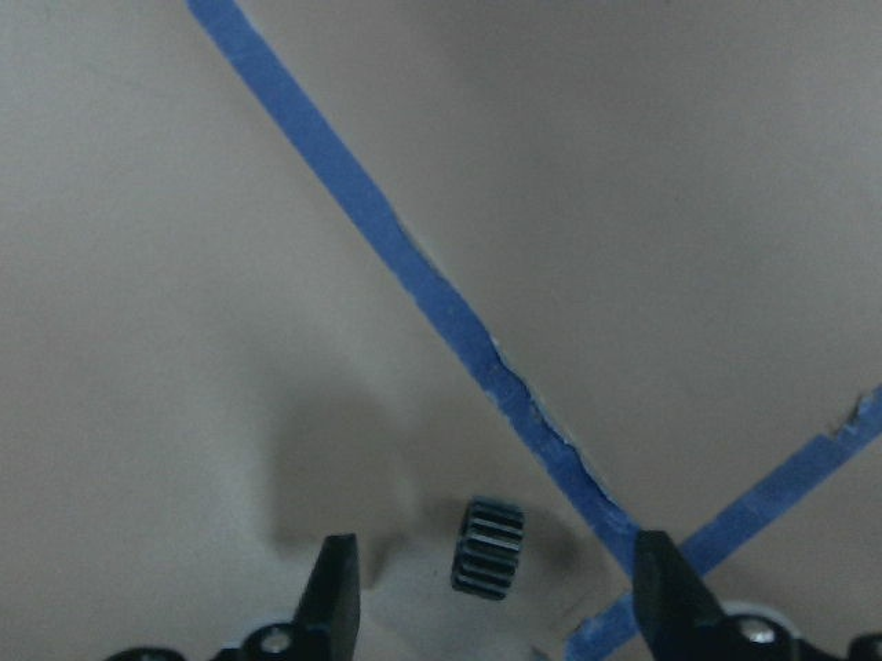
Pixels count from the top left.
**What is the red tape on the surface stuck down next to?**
There's no red tape; the tape is blue.

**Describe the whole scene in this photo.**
A dim, plain greyish surface is crossed by two strips of blue tape that meet near the lower right. A small dark object with ridges sits near the bottom, between the two black fingers of a gripper. Soft shadows fall on the surface around it.

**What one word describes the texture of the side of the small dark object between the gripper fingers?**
Ridged

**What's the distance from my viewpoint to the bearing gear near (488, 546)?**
5.8 inches.

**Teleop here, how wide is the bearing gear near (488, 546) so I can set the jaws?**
0.6 inches.

